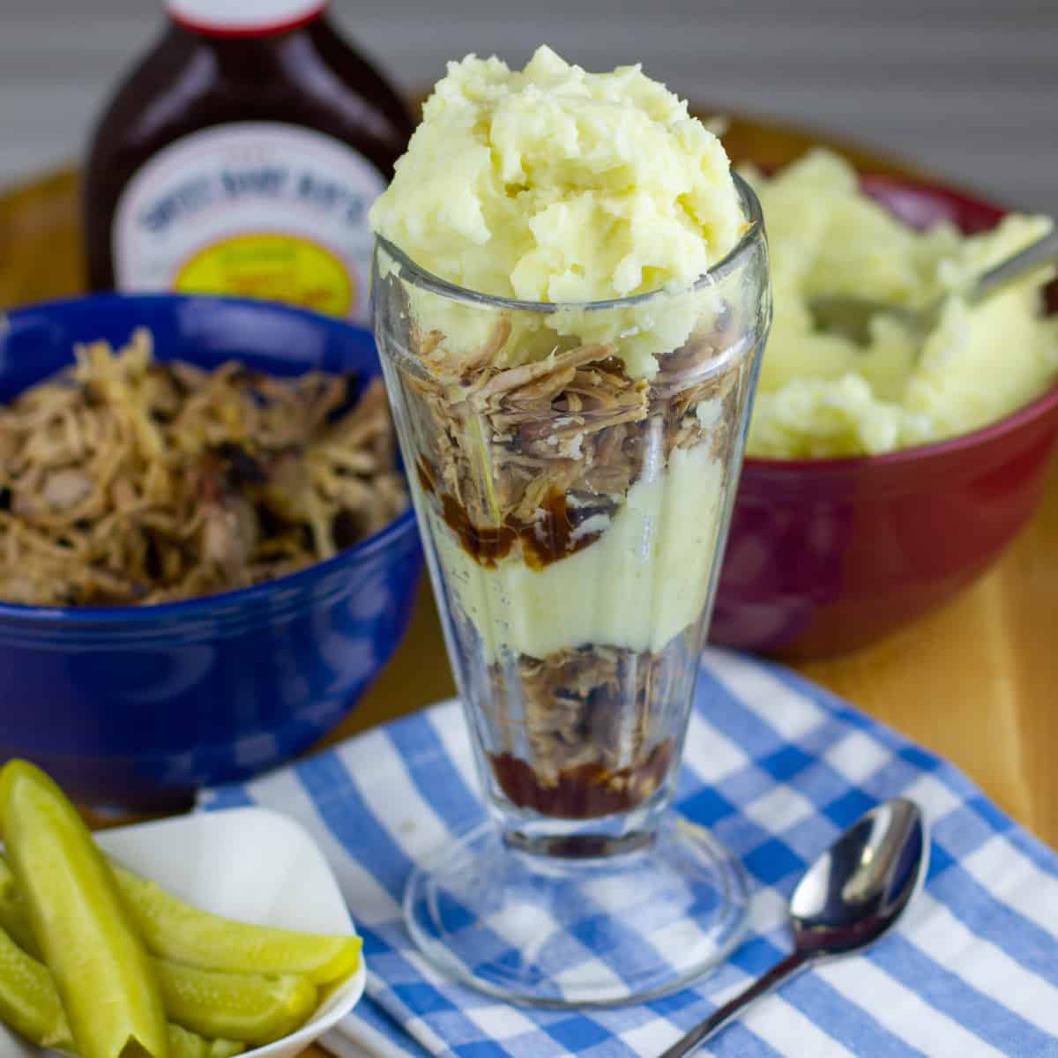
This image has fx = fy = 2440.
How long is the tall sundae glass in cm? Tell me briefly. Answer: close to 19.7 cm
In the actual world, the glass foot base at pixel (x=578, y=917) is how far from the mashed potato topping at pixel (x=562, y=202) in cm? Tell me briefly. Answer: approx 18.8 cm
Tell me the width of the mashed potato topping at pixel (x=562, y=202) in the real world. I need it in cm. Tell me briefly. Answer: Somewhere near 6.7 cm.
